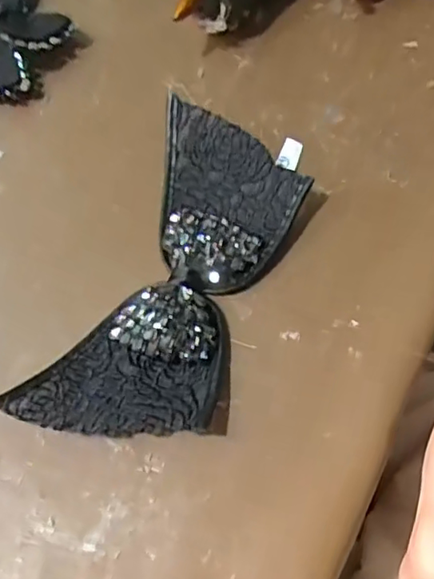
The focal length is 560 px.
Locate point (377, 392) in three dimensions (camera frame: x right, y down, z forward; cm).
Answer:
(8.5, 5.4, 28.3)

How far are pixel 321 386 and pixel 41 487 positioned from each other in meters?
0.152

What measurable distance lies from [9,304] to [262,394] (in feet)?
0.498

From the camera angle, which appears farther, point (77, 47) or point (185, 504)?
point (77, 47)

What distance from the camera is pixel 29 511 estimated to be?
269mm

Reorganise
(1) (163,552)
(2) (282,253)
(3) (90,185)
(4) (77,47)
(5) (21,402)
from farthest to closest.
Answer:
(4) (77,47) > (3) (90,185) > (2) (282,253) > (5) (21,402) > (1) (163,552)

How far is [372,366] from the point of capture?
0.950 ft

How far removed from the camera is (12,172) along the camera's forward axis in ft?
1.216

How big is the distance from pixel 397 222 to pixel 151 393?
0.174 metres

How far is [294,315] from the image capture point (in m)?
0.307

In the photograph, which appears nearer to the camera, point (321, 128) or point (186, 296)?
point (186, 296)

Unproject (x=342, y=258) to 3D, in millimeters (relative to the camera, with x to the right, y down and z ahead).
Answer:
(73, -16, 323)

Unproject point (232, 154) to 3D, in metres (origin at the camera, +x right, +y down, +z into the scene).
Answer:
(0.011, -0.075, 0.344)

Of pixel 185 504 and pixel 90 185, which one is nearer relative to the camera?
pixel 185 504

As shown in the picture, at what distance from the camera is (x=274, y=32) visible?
0.413 m

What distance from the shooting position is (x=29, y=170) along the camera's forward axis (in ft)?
1.215

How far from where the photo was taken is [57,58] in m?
0.412

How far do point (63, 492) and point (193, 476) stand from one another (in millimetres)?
65

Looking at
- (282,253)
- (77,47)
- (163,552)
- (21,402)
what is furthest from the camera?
(77,47)

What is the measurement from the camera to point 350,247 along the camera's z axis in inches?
12.89

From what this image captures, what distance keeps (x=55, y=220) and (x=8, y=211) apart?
30 mm

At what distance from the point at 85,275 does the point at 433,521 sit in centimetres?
23.7

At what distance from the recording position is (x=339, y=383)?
0.944ft
